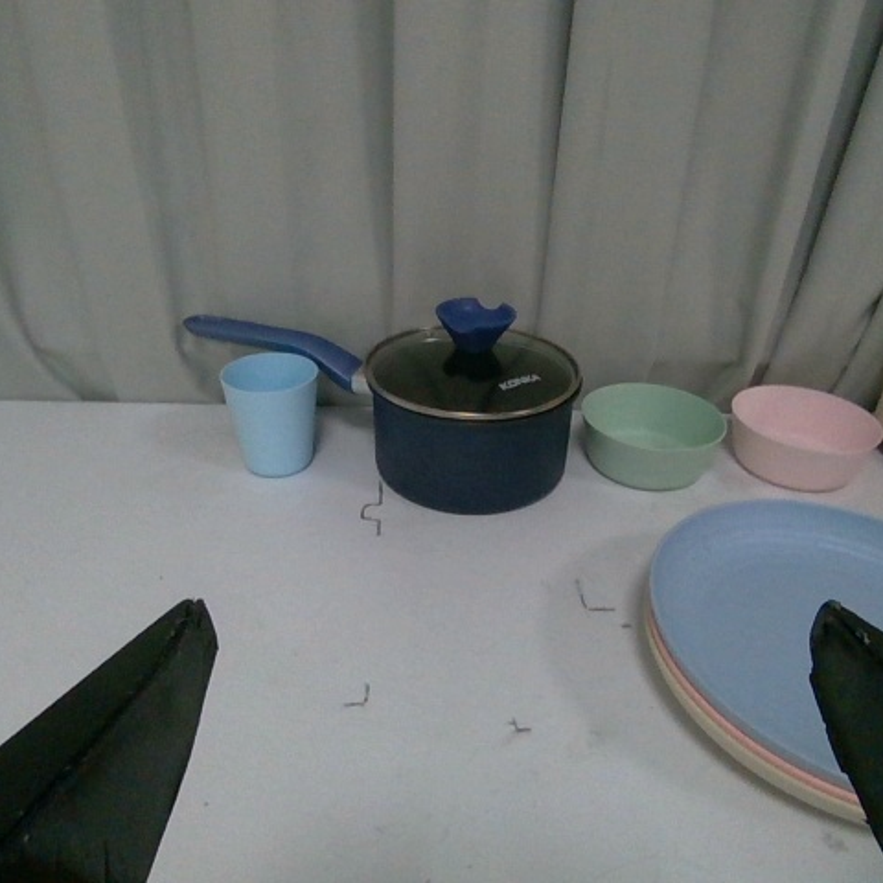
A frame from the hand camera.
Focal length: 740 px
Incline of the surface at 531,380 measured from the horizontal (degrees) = 7 deg
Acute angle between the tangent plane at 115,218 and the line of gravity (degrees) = 7 deg
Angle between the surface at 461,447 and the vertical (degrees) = 7 deg
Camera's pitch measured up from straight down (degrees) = 60 deg
